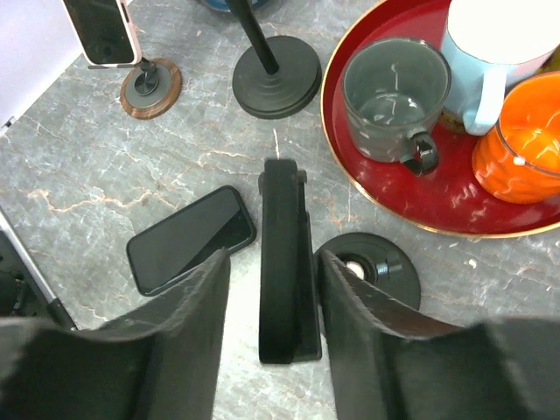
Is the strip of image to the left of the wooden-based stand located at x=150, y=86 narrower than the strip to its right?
Yes.
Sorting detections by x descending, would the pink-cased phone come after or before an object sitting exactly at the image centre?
After.
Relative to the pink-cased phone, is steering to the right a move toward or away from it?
Away from.
